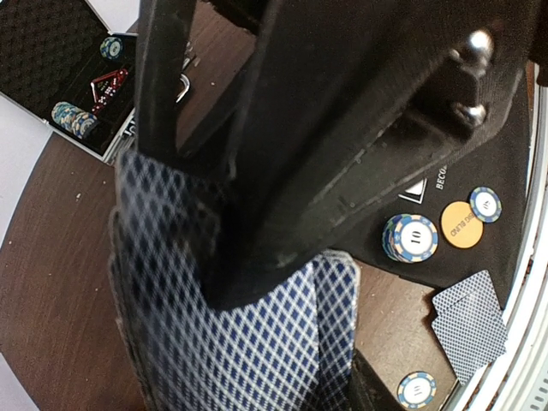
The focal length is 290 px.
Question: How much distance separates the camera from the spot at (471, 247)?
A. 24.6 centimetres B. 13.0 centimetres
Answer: A. 24.6 centimetres

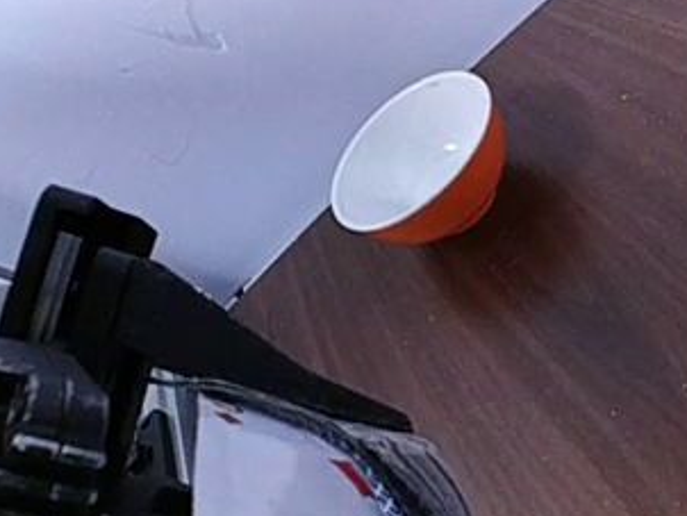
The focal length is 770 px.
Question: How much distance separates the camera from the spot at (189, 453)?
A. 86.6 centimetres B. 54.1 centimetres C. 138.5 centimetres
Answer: B. 54.1 centimetres

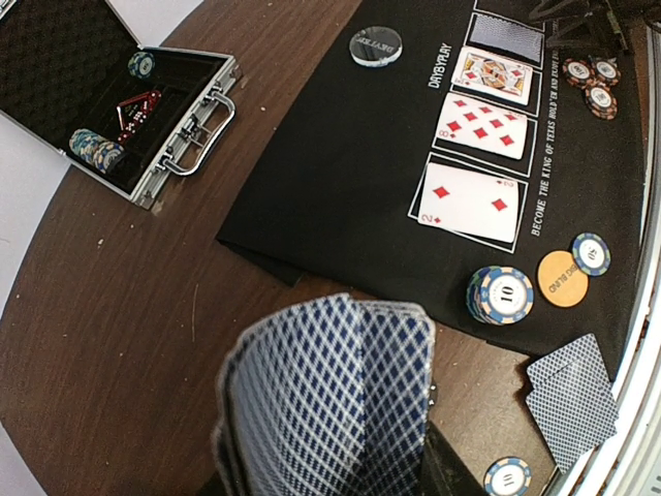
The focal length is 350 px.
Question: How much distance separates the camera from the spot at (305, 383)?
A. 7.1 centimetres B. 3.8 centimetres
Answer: A. 7.1 centimetres

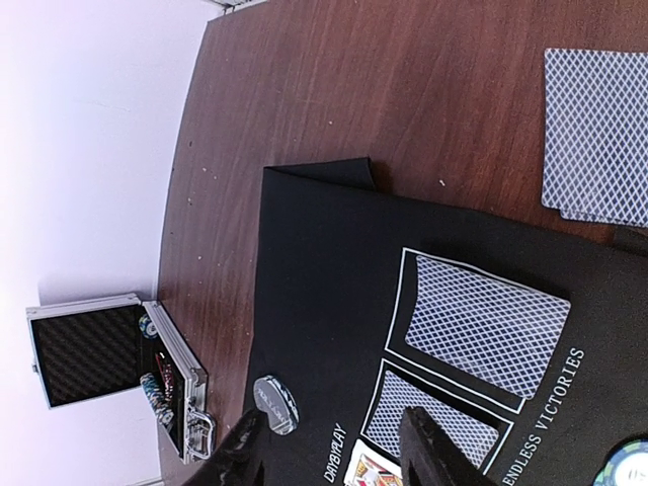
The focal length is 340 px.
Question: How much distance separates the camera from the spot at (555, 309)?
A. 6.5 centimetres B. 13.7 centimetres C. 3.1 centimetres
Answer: B. 13.7 centimetres

